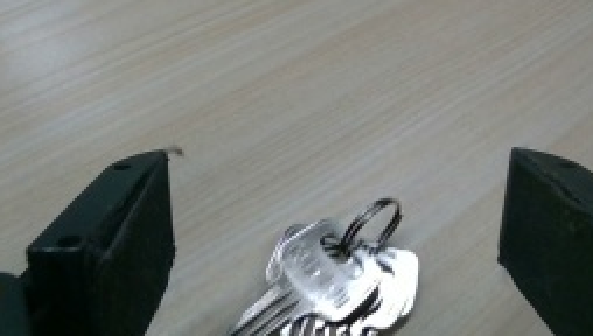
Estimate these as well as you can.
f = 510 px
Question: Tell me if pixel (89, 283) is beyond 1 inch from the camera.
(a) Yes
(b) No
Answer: a

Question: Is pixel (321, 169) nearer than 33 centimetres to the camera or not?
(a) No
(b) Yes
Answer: b

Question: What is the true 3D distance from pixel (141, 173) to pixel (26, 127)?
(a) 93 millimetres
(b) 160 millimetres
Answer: a

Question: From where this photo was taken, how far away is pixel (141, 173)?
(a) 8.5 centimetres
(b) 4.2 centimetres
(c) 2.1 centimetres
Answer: a

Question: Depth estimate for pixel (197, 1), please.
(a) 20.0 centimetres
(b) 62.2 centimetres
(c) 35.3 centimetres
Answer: a

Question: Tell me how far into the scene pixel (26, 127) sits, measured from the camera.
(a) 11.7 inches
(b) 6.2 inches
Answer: b

